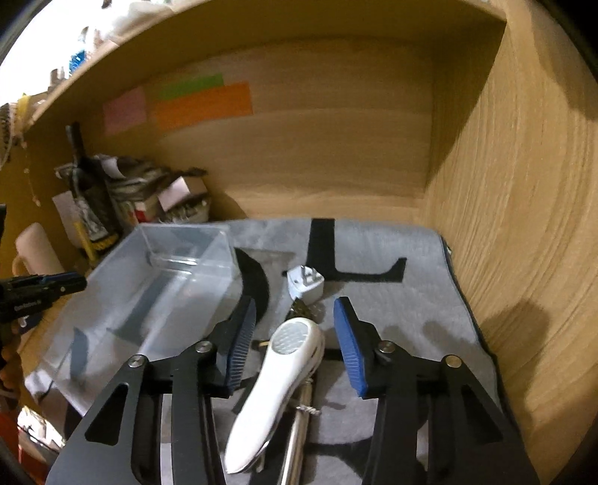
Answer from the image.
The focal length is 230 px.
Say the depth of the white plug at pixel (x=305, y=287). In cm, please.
Approximately 25.0 cm.

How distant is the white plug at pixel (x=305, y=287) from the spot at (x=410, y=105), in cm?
roughly 35.0 cm

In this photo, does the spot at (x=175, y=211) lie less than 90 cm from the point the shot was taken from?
Yes

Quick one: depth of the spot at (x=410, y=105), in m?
0.304 m from the camera.

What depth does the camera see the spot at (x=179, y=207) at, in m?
Somewhere near 0.392 m.

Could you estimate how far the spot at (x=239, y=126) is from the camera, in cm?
37.0 cm, roughly.

